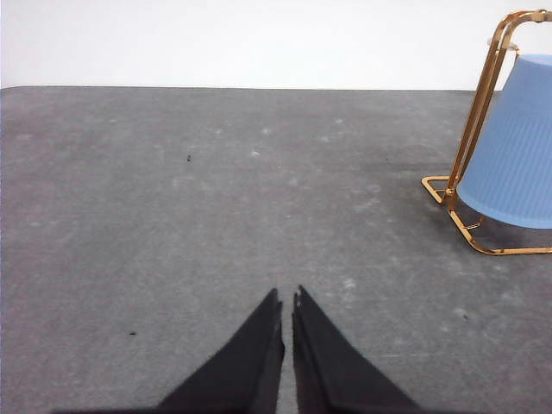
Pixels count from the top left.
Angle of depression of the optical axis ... 33 deg
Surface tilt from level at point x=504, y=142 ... 85 deg
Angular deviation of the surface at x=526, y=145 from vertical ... 4 deg
